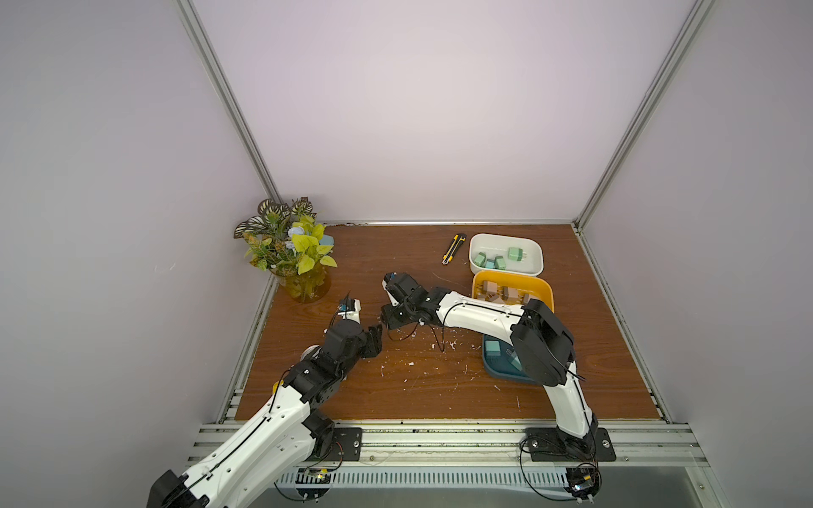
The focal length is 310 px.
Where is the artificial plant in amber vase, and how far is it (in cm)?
(296, 247), 81.9 cm
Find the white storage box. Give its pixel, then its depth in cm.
(501, 253), 111.1 cm
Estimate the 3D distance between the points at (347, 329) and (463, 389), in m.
0.41
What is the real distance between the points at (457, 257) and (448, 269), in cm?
6.6
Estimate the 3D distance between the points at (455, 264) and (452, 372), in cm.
38.4
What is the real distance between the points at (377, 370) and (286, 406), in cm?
37.1
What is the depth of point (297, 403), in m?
0.53
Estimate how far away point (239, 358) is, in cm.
94.7
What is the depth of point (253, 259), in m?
0.88
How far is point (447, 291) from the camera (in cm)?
67.5
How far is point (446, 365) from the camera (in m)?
0.88
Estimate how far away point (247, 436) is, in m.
0.47
